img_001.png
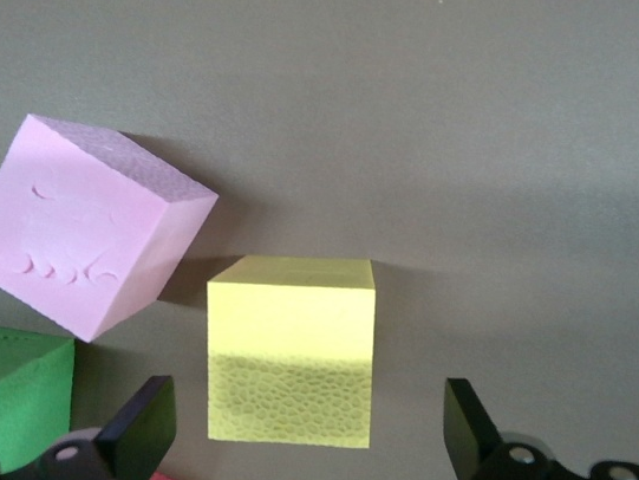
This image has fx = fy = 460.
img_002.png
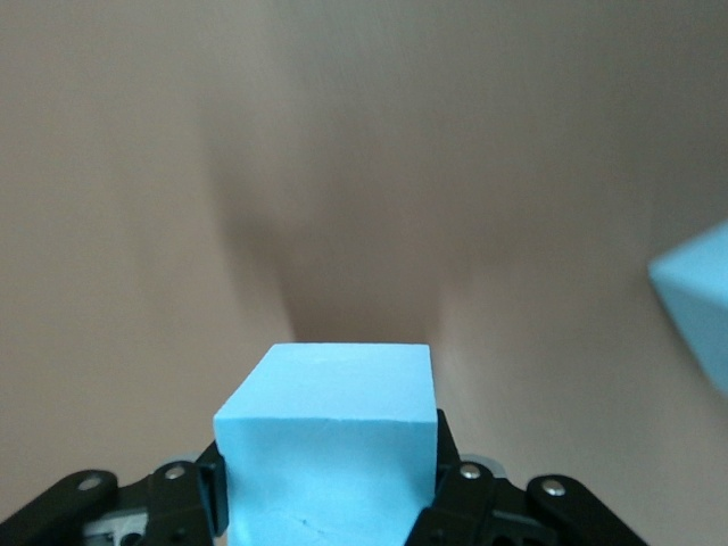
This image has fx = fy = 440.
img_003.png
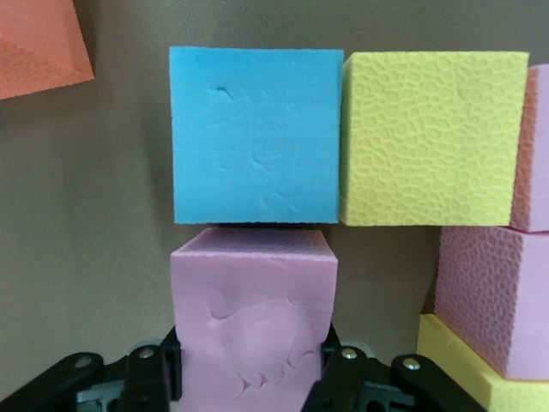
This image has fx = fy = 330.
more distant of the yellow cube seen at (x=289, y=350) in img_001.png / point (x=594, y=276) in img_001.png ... point (x=594, y=276) in img_001.png
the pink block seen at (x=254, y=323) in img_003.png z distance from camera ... 12.0 centimetres
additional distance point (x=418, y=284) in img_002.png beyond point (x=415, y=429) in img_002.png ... 8.3 centimetres
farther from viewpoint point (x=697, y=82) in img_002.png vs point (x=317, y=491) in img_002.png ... point (x=697, y=82) in img_002.png
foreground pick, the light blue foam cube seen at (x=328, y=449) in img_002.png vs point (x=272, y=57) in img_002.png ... the light blue foam cube seen at (x=328, y=449) in img_002.png
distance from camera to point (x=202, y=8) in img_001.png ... 21.2 centimetres
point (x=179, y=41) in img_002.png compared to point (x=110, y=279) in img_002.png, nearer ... point (x=179, y=41) in img_002.png
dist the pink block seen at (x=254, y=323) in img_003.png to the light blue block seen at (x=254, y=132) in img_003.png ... 6.7 centimetres
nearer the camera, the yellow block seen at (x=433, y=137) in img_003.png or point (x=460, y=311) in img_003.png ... the yellow block seen at (x=433, y=137) in img_003.png
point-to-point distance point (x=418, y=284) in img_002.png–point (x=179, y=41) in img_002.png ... 14.7 centimetres
